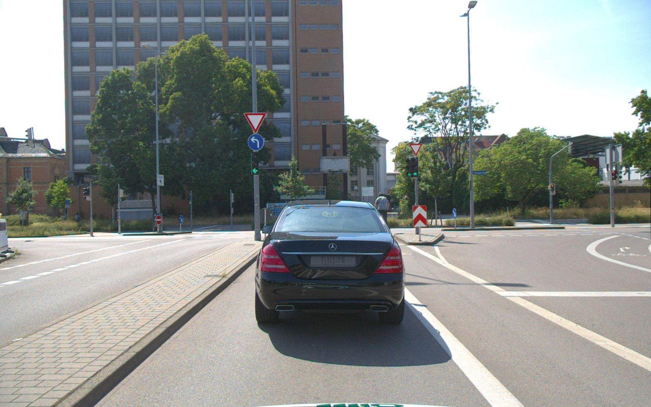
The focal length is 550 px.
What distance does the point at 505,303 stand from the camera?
8.41 metres

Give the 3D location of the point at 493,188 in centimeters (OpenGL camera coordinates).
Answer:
(1649, 113, -5541)

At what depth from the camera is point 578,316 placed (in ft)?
24.4

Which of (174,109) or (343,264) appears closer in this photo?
(343,264)

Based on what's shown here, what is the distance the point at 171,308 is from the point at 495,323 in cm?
423

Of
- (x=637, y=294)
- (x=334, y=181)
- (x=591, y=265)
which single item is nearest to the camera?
(x=637, y=294)

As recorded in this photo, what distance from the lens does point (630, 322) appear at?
7.07m

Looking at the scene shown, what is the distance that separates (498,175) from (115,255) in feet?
134

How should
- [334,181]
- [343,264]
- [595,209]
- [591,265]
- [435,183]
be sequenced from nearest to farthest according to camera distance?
[343,264]
[591,265]
[435,183]
[595,209]
[334,181]

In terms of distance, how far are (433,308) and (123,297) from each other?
452 centimetres

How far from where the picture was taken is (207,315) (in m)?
7.25

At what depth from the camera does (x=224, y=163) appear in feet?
194

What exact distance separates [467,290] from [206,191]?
50194mm

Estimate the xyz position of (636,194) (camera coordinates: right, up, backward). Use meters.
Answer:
(35.24, 0.66, -63.16)

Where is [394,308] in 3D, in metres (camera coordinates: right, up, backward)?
(0.68, -1.10, -5.85)

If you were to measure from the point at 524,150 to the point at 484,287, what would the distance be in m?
43.4

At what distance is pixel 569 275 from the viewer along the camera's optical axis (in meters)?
11.6

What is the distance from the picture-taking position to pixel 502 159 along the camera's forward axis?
5038cm

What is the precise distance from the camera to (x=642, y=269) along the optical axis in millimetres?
12616

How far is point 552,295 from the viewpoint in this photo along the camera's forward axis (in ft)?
30.0

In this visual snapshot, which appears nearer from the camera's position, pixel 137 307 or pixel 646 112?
pixel 137 307

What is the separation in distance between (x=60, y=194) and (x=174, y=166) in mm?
20506

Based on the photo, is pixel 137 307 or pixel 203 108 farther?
pixel 203 108
